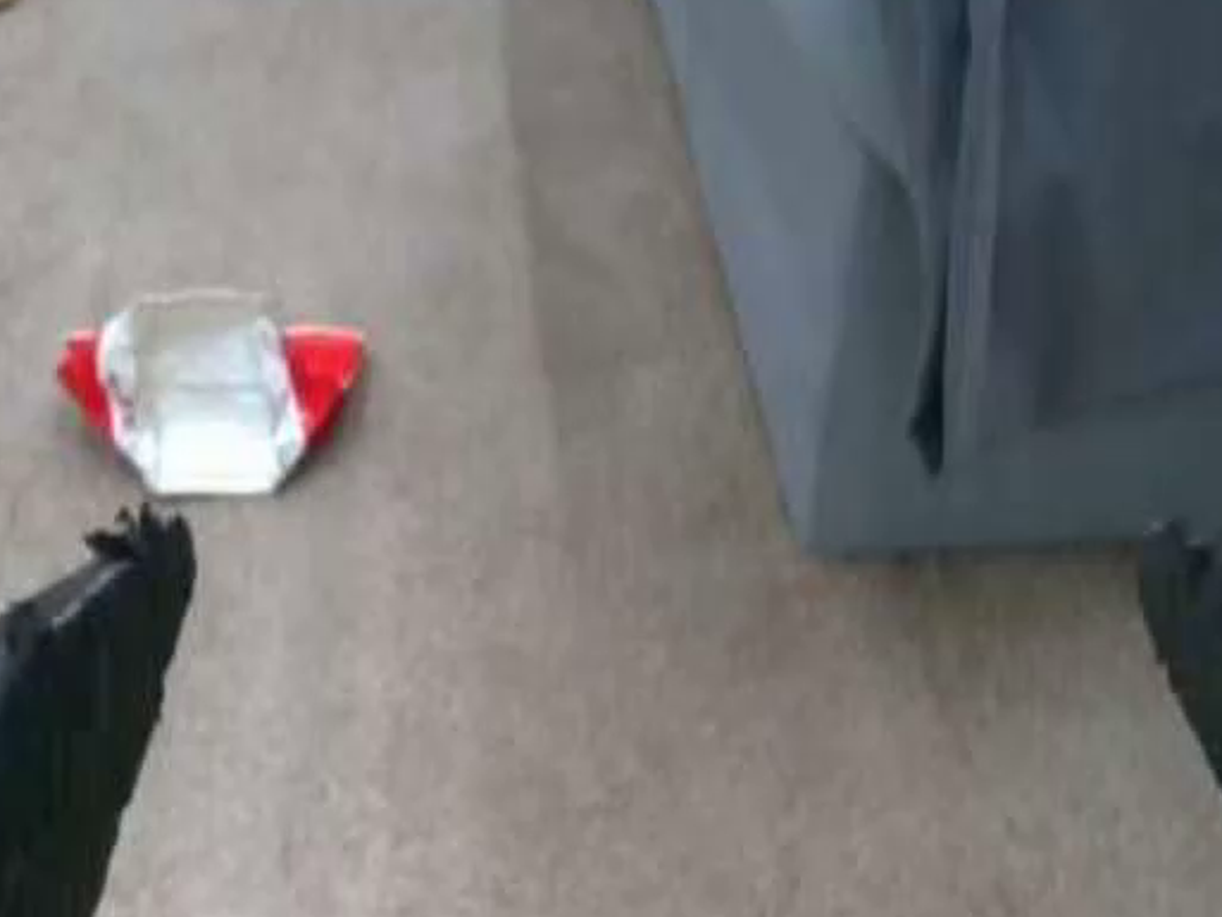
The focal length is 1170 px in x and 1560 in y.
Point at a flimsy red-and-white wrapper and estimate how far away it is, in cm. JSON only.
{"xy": [217, 396], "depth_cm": 59.0}
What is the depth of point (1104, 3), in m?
0.358
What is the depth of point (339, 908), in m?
0.463
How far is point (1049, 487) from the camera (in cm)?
55.7
